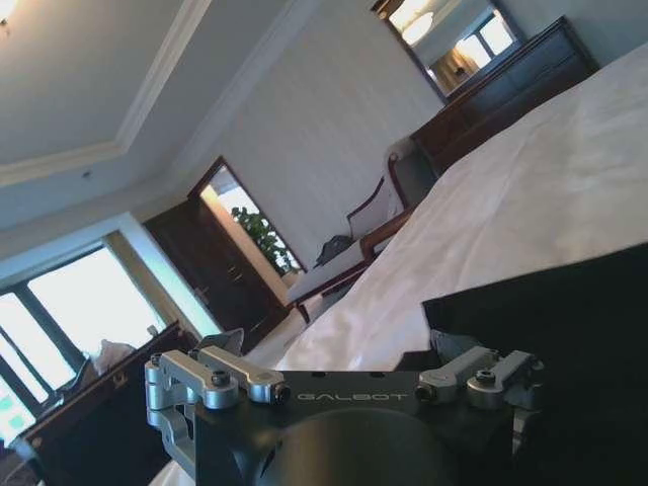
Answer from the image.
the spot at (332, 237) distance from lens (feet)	13.8
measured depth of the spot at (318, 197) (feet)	13.4
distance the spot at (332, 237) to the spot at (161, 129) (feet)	6.6
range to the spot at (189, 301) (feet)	14.7
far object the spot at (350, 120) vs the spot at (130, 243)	spot at (130, 243)
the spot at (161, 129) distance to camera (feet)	12.7
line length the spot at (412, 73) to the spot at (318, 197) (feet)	4.9
